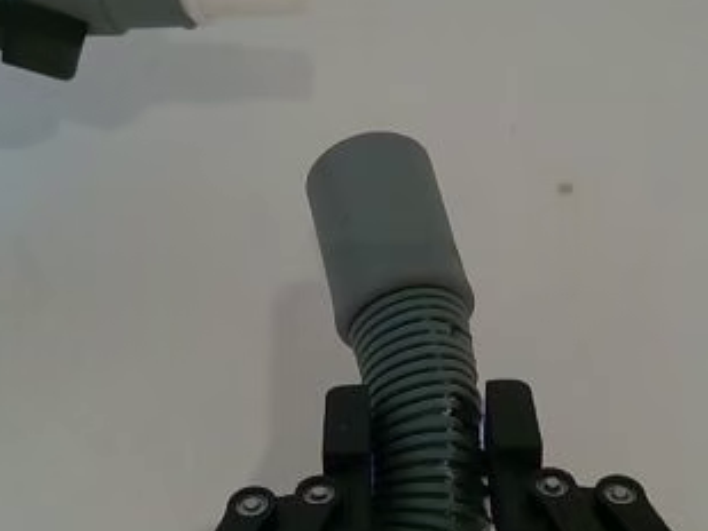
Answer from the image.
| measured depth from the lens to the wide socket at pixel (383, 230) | 0.187 metres |
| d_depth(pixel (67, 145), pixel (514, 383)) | 0.142 metres |
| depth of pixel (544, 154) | 0.293 metres |
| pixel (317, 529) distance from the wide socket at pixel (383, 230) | 0.066 metres |
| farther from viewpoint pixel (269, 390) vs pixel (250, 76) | pixel (250, 76) |
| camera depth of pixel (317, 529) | 0.146 metres |
